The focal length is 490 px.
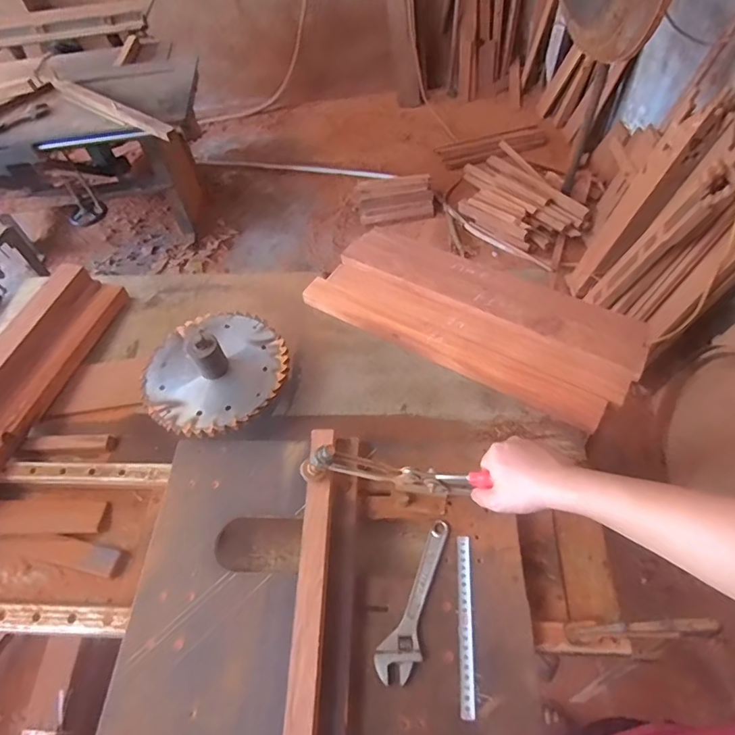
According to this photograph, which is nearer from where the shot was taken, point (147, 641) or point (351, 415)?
point (147, 641)

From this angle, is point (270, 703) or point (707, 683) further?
point (707, 683)

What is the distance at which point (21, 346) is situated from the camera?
903 mm

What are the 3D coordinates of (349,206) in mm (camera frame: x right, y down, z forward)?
(-95, -852, 2603)

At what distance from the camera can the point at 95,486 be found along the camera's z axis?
77.9 centimetres

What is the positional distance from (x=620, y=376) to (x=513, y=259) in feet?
4.96

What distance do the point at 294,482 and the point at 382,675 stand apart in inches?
10.60

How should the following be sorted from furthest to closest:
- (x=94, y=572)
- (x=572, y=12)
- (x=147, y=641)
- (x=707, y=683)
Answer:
(x=572, y=12), (x=707, y=683), (x=94, y=572), (x=147, y=641)

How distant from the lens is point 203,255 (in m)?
2.37

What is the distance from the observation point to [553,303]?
883mm

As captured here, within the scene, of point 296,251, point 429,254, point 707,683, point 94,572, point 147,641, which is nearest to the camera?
point 147,641

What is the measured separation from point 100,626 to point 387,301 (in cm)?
68.1

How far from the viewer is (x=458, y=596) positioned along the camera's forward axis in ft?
2.04

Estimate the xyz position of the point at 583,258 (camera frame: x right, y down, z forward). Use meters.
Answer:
(0.902, -0.456, 2.056)

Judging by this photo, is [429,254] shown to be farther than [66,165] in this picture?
No

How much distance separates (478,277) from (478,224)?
145.3 centimetres

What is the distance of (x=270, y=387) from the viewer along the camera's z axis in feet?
2.60

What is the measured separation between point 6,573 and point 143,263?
73.61 inches

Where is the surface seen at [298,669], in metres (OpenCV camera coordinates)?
(-0.077, 0.334, 0.544)

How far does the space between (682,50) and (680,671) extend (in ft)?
6.76

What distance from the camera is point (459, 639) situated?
0.60 meters

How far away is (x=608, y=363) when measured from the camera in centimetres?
81.1

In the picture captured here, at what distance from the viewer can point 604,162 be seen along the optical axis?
2463 mm
